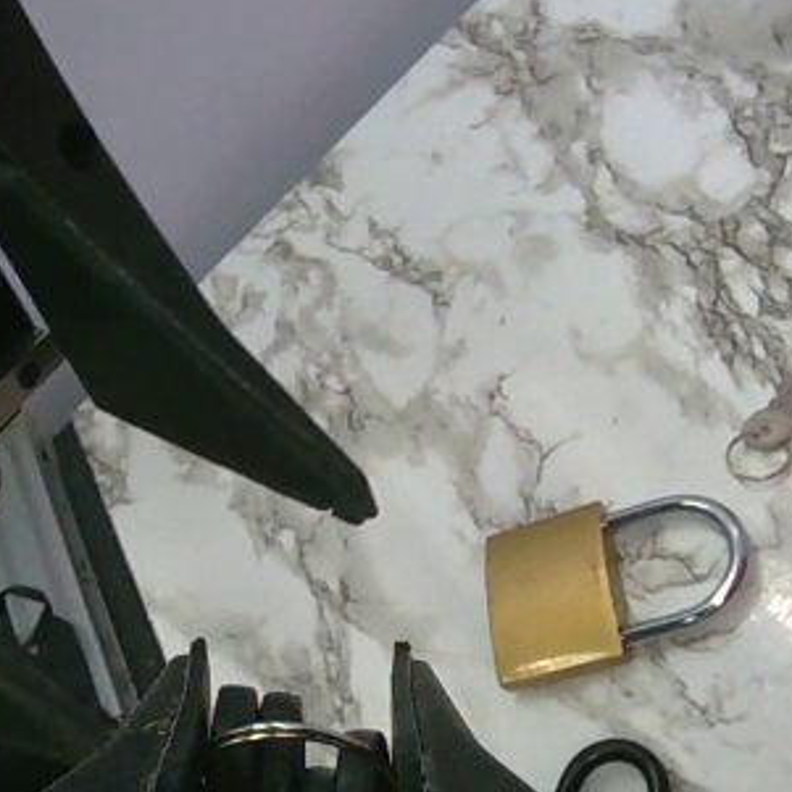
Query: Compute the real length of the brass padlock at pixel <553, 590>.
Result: 3.9 inches
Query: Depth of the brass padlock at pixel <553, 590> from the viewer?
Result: 15.6 inches
